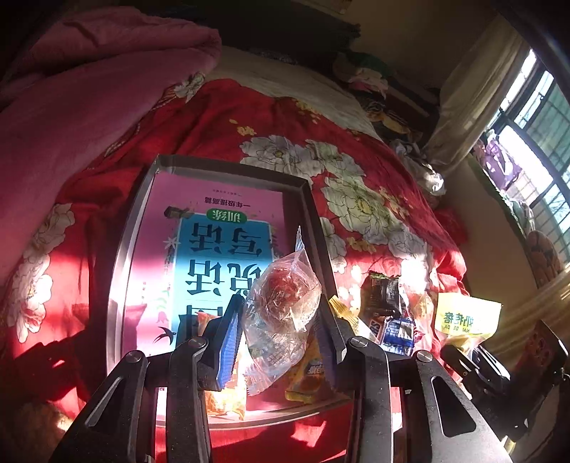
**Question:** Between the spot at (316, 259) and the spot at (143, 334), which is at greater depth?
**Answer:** spot at (316, 259)

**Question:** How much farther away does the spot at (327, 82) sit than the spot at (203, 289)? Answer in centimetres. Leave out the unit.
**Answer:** 96.7

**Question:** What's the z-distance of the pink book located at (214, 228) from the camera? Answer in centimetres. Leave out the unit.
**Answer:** 25.3

